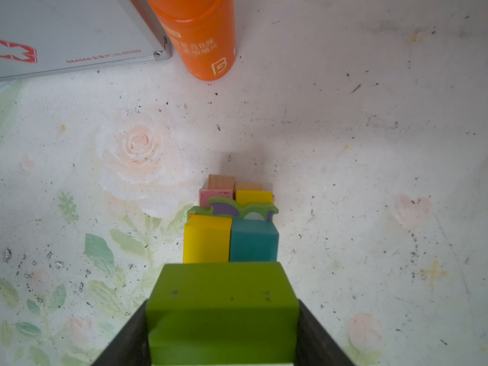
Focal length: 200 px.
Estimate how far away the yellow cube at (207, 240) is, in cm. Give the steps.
Real size ≈ 2.9 cm
Edge pixels: (184, 238), (229, 242)
Size in the image = sqrt((229 - 184)^2 + (242 - 238)^2) = 45 px
Depth = focal length * real size / size in the image = 200 * 2.9 / 45 = 12.9 cm
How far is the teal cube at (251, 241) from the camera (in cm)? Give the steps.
Real size ≈ 2.9 cm
Edge pixels: (230, 240), (277, 243)
Size in the image = sqrt((277 - 230)^2 + (243 - 240)^2) = 47 px
Depth = focal length * real size / size in the image = 200 * 2.9 / 47 = 12.3 cm
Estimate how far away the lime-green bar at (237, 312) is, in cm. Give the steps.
Real size ≈ 6.0 cm
Edge pixels: (145, 314), (299, 312)
Size in the image = sqrt((299 - 145)^2 + (314 - 312)^2) = 154 px
Depth = focal length * real size / size in the image = 200 * 6.0 / 154 = 7.8 cm
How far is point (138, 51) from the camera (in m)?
0.187
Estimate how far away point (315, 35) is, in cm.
19.0
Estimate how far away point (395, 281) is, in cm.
21.2
